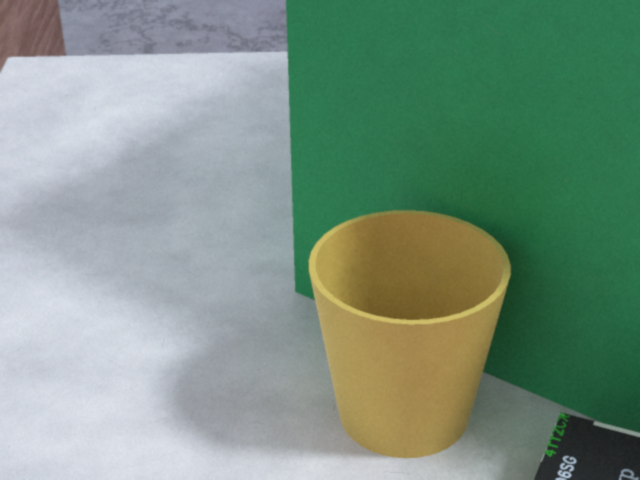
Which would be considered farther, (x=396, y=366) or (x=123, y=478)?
(x=123, y=478)

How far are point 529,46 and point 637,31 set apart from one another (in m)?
0.05

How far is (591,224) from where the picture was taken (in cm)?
51.3

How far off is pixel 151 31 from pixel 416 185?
2.83 meters

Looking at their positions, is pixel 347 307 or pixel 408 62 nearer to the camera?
pixel 347 307

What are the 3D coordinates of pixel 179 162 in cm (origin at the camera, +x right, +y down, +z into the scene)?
(-9.5, -5.3, 78.5)

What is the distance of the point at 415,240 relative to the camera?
562 mm

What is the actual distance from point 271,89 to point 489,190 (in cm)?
37.0

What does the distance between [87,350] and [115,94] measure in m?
0.31

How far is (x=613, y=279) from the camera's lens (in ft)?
1.70

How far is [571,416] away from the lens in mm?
524

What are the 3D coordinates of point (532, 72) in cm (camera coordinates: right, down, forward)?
(9.1, -7.2, 49.5)

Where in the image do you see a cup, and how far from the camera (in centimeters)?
(401, 361), 49.9 centimeters

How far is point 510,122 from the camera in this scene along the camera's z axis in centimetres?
51.4

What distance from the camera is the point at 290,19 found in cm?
56.5

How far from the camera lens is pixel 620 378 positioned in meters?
0.54

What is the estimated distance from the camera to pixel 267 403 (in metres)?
0.58

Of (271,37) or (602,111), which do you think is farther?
(271,37)
